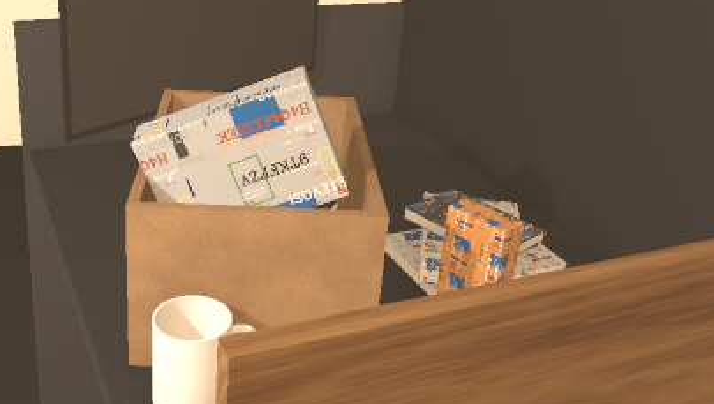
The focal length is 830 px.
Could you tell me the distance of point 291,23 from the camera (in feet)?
5.319

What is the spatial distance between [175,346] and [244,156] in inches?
9.53

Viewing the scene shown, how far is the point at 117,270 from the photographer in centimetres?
120.7

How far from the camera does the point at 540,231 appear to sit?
1.295 m

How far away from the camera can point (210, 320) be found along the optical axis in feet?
3.236

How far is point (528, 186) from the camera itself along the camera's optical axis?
1523mm

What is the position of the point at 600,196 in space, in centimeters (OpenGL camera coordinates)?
(38.2, 1.0, -136.9)

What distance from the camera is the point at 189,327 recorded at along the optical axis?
99.3 cm

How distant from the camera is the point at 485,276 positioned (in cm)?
109.6

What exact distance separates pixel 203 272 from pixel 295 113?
216 mm

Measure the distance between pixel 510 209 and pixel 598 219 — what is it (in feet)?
0.446

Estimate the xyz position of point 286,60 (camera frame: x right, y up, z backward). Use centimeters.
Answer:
(-14.1, 28.2, -164.8)

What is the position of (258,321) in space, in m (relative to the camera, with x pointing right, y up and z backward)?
(-0.120, -0.144, -1.012)

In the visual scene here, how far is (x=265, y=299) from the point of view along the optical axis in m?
0.998

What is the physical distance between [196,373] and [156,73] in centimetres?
64.1

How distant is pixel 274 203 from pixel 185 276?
0.472 ft

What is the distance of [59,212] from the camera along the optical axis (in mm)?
1342

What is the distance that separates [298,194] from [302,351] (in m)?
0.547
